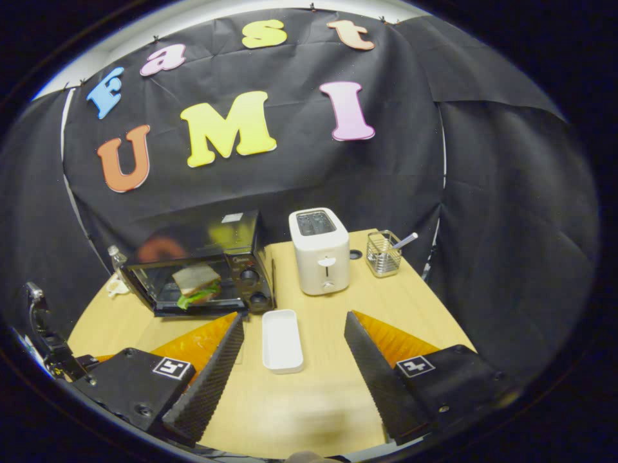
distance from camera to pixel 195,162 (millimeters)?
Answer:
677
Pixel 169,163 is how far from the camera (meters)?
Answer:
0.651
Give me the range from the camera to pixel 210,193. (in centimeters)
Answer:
73.7
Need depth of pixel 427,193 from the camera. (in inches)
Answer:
32.5
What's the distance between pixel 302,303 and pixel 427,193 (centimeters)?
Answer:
78.2
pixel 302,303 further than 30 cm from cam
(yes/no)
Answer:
Yes
